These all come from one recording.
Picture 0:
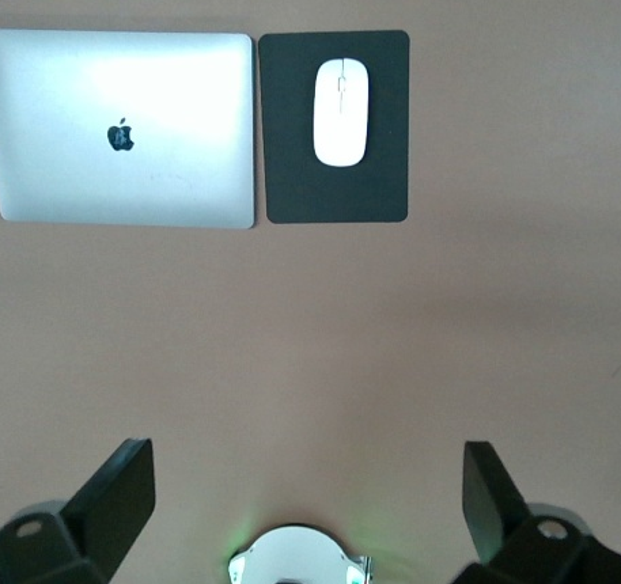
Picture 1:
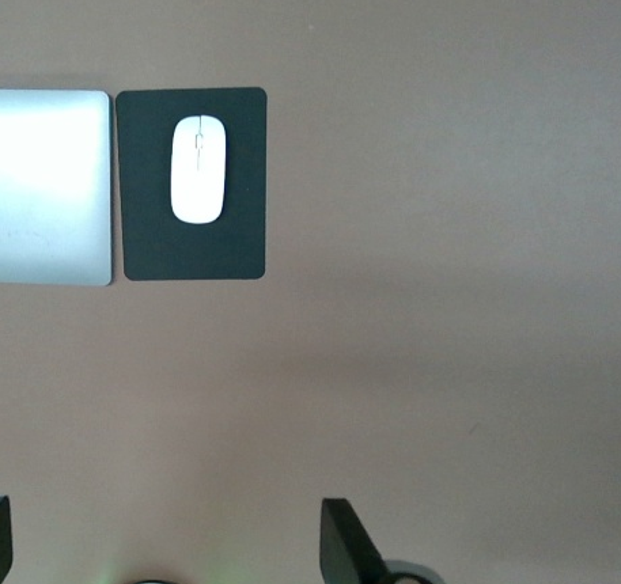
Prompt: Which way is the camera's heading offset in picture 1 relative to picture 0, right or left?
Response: right

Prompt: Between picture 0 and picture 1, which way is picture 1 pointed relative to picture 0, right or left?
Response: right

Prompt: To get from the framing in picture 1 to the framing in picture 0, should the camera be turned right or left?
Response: left

